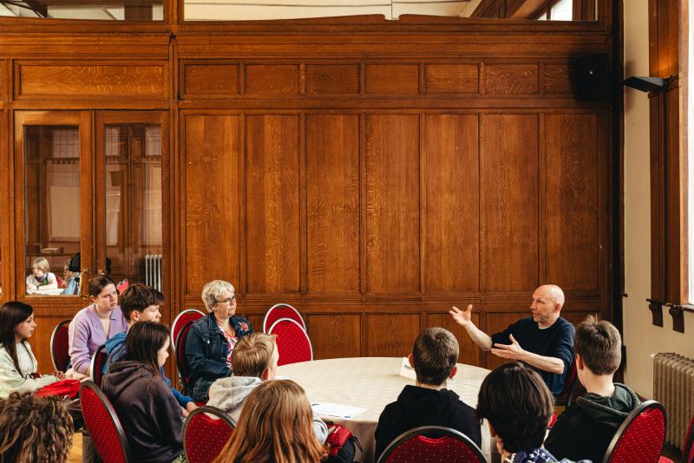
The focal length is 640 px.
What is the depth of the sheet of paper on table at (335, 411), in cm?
302.4
